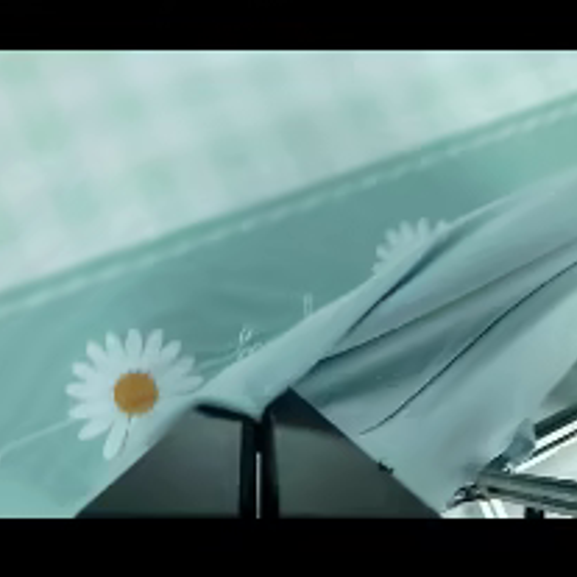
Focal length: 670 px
### which one is more distant the spot at [154, 151] or the spot at [40, 483]
The spot at [154, 151].

### Report the depth value at the spot at [85, 402]. I need it in centimetres.
56.3 cm.

### Let me check the distance from the spot at [204, 271] to the spot at [188, 285]. I need it in centimetres.
2.0 cm.

